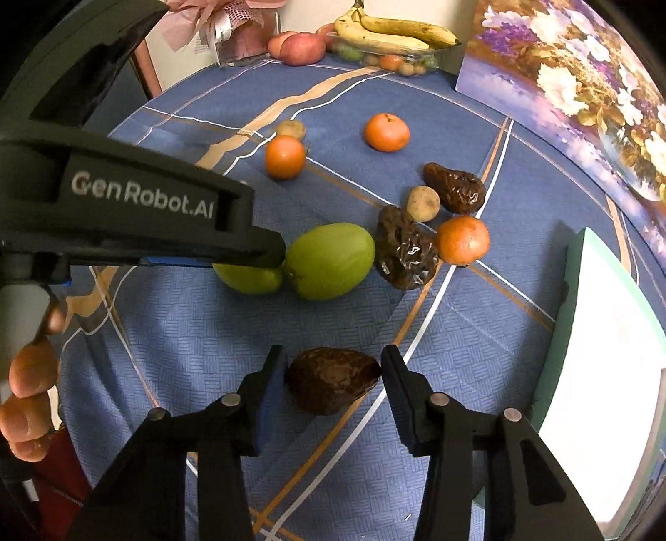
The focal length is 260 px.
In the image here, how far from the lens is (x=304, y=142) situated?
210 millimetres

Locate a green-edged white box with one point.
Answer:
[603,308]

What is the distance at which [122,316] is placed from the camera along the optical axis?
0.486 feet

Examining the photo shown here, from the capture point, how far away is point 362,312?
147 mm

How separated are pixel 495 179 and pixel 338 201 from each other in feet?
0.49

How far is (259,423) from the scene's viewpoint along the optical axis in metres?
0.07

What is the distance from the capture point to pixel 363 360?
0.373ft

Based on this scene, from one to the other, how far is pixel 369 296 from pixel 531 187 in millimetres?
208

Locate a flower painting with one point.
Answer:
[583, 83]

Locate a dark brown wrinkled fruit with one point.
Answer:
(330, 381)

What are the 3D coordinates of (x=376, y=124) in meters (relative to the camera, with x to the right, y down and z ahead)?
(0.038, -0.135, 0.183)

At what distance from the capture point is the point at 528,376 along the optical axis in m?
0.12

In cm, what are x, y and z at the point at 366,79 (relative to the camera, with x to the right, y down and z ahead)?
(5.0, -29.3, 27.5)

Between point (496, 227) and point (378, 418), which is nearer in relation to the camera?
point (378, 418)

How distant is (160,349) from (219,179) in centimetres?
13.3

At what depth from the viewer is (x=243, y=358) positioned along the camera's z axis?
13.7 centimetres

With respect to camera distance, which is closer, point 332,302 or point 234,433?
point 234,433

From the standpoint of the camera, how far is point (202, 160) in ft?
0.69

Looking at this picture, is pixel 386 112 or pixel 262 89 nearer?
pixel 386 112

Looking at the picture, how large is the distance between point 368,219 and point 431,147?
113mm
